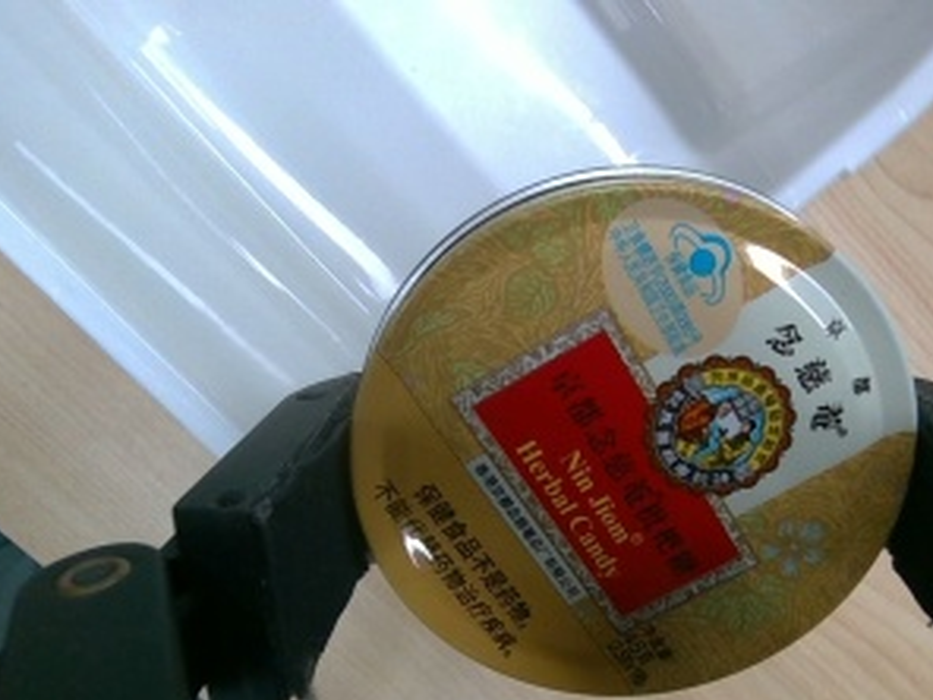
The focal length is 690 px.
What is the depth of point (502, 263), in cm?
7.4
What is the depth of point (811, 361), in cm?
7.9
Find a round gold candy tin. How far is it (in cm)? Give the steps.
Position in the image: (635, 411)
Edge pixels: (354, 431), (912, 431)
Apparent size = 912 − 354 = 558 px
Real size ≈ 6.6 cm
Distance = focal length × real size / apparent size = 690 × 6.6 / 558 = 8.2 cm
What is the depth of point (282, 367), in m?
0.25
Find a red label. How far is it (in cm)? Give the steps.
Position in the image: (565, 417)
Edge pixels: (550, 515), (652, 453)
Apparent size = √((652 − 550)² + (515 − 453)²) = 119 px
Real size ≈ 1.4 cm
Distance = focal length × real size / apparent size = 690 × 1.4 / 119 = 8.1 cm
